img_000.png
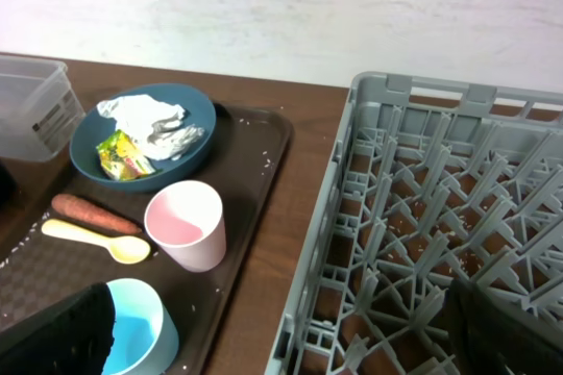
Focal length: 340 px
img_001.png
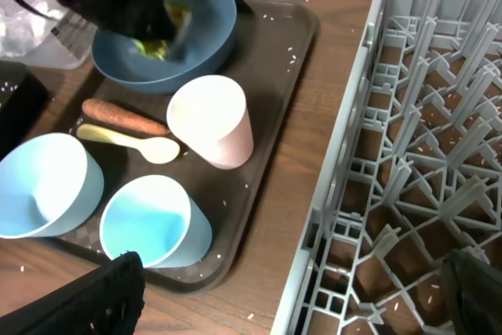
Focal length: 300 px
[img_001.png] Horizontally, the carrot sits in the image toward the left.
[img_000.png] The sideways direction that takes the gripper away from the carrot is right.
